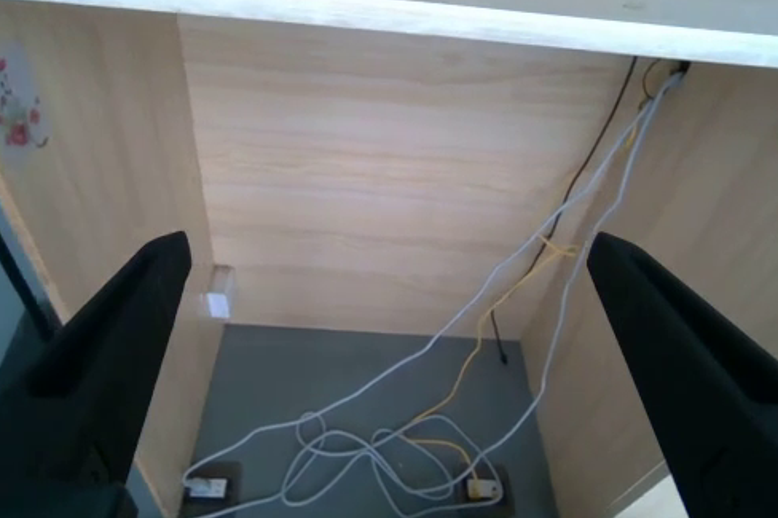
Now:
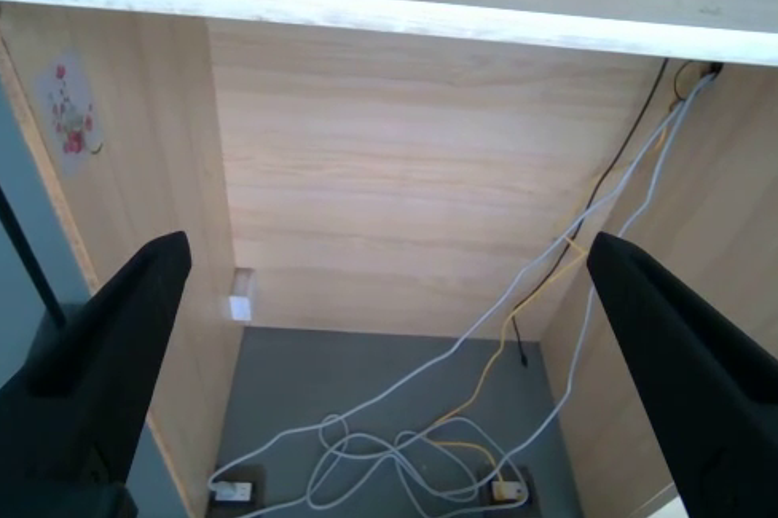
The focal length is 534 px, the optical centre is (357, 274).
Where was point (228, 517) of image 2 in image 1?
[202, 513]
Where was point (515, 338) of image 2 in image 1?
[494, 337]
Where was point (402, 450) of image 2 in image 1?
[378, 447]
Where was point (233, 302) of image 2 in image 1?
[211, 299]
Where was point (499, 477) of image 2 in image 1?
[474, 475]
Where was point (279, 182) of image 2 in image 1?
[254, 179]
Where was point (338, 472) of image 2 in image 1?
[314, 469]
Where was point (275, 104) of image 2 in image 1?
[247, 101]
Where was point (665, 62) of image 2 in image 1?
[634, 61]
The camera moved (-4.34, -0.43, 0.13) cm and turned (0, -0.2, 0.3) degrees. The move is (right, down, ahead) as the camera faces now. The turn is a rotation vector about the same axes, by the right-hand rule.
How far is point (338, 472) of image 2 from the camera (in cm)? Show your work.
Same point in image 1: (314, 469)
Lens distortion: small
Corrected for the turn = (314, 469) rotated by (0, 0.2, -0.3) degrees = (317, 469)
Parallax in x = 317 - 338 = -21 px
Pixels from centre = 317 - 357 = -40 px
Depth = (focal length * move right - pixels from centre * move ahead) / parallax = (534 * (-4.34) - (-40) * 0.13) / (-21) = (-2317.56 - (-5.2)) / (-21) = -2312.36 / (-21) = 110.1 cm
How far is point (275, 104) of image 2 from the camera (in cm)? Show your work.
Same point in image 1: (247, 101)
Lens distortion: small
Corrected for the turn = (247, 101) rotated by (0, 0.2, -0.3) degrees = (248, 102)
Parallax in x = 248 - 275 = -27 px
Pixels from centre = 248 - 357 = -109 px
Depth = (focal length * move right - pixels from centre * move ahead) / parallax = (534 * (-4.34) - (-109) * 0.13) / (-27) = (-2317.56 - (-14.17)) / (-27) = -2303.39 / (-27) = 85.3 cm
